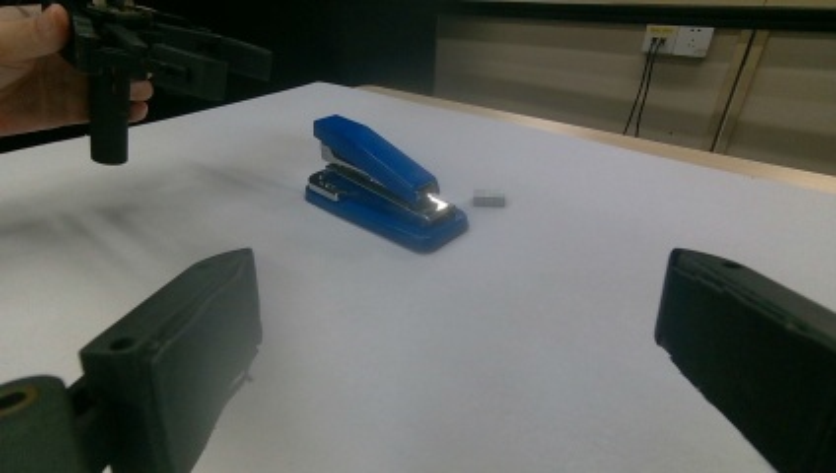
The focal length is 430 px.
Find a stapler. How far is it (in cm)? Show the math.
Pixel: (373, 186)
Endpoints: (365, 227), (402, 153)
Span in pixels = √((402 - 365)² + (227 - 153)²) = 83 px
Physical span ≈ 5.7 cm
Distance from the camera = focal length × physical span / span in pixels = 430 × 5.7 / 83 = 29.5 cm
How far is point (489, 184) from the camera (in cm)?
35.5
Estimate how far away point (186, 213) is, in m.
0.329
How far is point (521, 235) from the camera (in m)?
0.287
